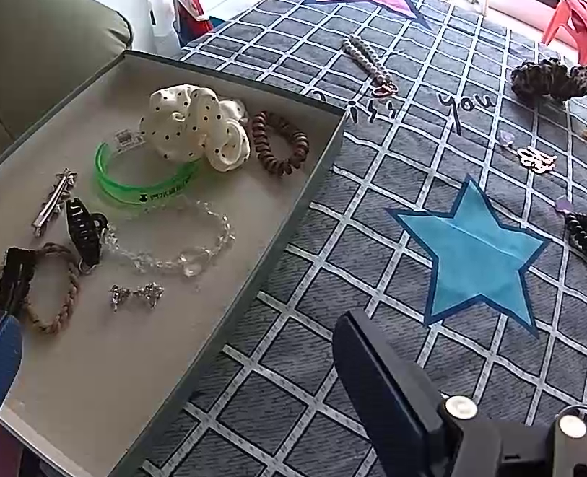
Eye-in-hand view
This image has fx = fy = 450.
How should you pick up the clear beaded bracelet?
Gently, without pulling on it.
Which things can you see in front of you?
I can see an open box holding a scrunchie, a green band, a clear beaded bracelet, a brown coiled hair tie and some clips, with a blue star and more small accessories on the checked cloth outside it.
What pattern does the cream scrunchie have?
It has small dark dots on it.
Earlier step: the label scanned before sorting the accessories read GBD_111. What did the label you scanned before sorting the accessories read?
The label read GBD_111.
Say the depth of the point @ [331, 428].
8.8 inches
